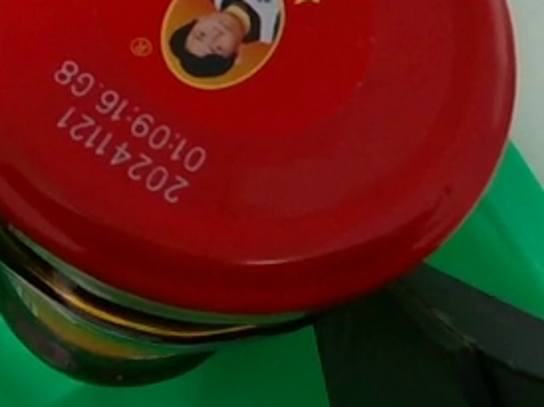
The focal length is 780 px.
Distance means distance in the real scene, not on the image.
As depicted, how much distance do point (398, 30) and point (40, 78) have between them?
0.042 m

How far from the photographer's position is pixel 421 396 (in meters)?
0.091

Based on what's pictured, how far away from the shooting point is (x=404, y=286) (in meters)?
0.104

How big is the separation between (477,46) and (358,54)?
0.015m

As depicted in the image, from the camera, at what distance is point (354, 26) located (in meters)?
0.093

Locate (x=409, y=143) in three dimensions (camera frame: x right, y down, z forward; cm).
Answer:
(1.5, -0.7, 9.1)

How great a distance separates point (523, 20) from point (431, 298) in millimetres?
130

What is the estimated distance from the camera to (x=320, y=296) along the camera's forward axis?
0.088m

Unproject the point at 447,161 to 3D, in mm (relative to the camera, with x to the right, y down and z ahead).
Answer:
(20, -5, 92)

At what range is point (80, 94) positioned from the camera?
0.273 ft

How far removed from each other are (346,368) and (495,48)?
54 millimetres

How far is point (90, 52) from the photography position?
0.085m

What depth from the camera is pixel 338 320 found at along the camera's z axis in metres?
0.130

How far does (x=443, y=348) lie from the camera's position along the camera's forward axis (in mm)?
85

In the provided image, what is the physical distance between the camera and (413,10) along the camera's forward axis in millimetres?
95

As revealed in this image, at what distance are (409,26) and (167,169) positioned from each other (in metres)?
0.034

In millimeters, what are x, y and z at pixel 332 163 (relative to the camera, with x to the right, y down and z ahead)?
(6, -5, 88)

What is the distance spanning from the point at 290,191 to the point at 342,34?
0.067 feet
